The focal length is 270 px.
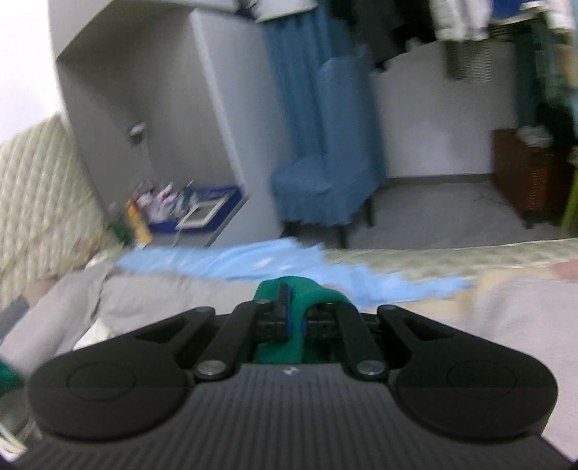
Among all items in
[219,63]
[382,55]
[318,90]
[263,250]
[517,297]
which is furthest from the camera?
[318,90]

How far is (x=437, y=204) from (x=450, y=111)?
0.664m

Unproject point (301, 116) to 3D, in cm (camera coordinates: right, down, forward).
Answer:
(8.5, -78.5, 166.2)

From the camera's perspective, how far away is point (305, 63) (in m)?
1.466

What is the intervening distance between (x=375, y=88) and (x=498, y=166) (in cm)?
102.7

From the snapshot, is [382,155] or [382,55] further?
[382,155]

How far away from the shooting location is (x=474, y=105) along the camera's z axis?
1.361 m

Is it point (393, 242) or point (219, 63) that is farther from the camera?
point (393, 242)

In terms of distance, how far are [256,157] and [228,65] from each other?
478 millimetres

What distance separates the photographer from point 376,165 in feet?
5.121

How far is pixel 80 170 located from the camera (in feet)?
2.536

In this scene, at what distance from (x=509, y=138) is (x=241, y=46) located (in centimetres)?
167.2

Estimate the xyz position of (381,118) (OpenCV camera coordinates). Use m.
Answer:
(0.624, -0.783, 1.629)

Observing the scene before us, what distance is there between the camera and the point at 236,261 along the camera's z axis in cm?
54.9

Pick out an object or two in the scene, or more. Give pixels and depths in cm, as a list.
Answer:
- grey bed cover (178, 302): 45.2 cm

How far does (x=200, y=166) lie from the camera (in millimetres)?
1141

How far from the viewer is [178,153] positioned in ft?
3.705

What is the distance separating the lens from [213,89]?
936 mm
